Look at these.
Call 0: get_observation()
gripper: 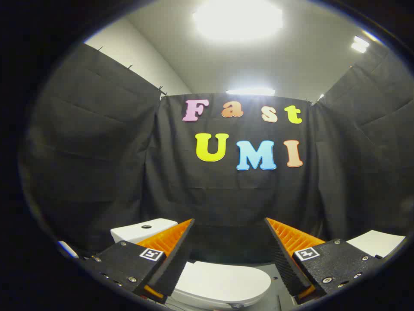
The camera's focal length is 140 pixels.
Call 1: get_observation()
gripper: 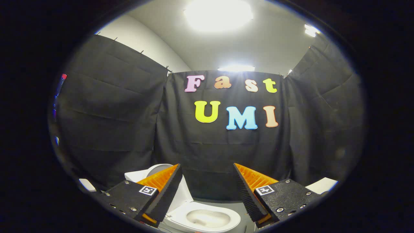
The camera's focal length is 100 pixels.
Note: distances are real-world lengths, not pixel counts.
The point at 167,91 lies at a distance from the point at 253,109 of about 129 cm.
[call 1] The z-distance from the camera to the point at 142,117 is 114 cm.
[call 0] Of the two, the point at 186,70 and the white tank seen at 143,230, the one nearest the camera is the white tank seen at 143,230.
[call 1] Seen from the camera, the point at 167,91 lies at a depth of 149 cm.
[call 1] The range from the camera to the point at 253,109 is 125 cm.
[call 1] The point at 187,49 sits 257 cm from the camera.
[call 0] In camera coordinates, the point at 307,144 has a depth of 117 cm.
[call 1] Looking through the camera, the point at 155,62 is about 132 cm away.
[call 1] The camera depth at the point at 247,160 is 106 cm.
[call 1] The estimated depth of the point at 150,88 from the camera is 127 cm.
